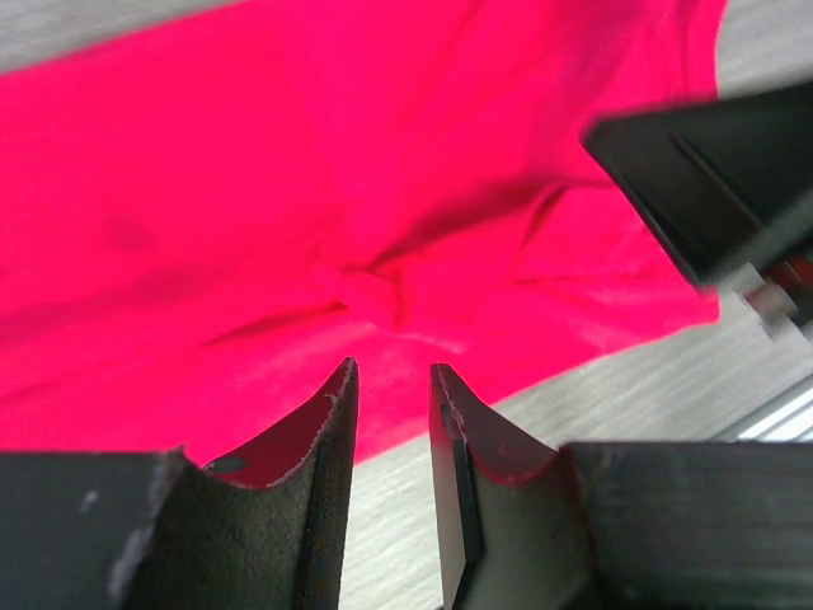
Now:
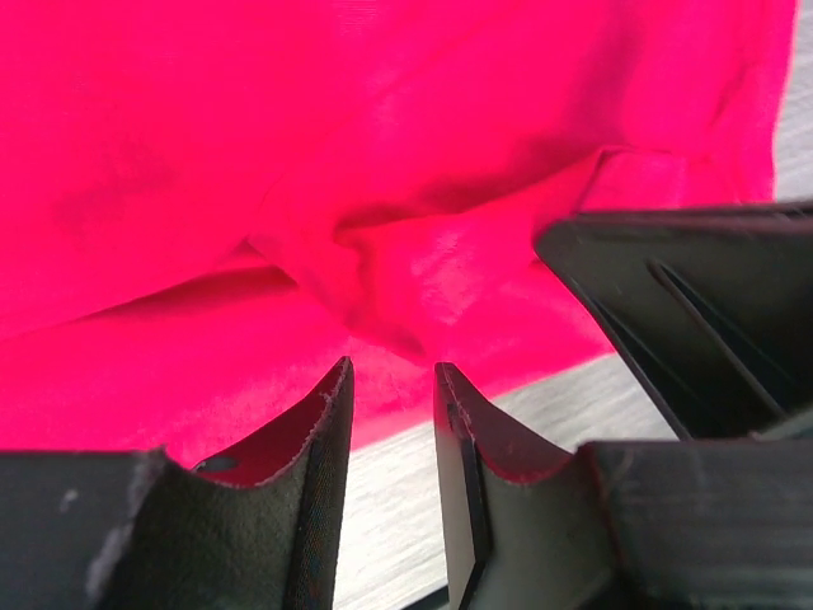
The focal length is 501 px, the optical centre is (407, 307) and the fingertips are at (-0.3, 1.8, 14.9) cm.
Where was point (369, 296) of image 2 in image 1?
[401, 311]
